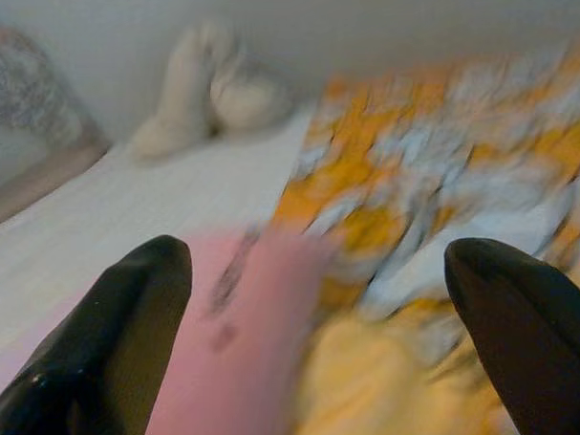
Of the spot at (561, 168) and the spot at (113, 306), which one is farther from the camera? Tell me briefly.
the spot at (561, 168)

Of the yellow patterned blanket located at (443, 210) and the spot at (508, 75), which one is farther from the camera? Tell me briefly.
the spot at (508, 75)

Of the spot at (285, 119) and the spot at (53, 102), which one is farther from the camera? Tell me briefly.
the spot at (53, 102)

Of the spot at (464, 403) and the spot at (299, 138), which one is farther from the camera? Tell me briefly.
the spot at (299, 138)

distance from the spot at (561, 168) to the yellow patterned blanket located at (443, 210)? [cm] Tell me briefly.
15.4 cm or so.

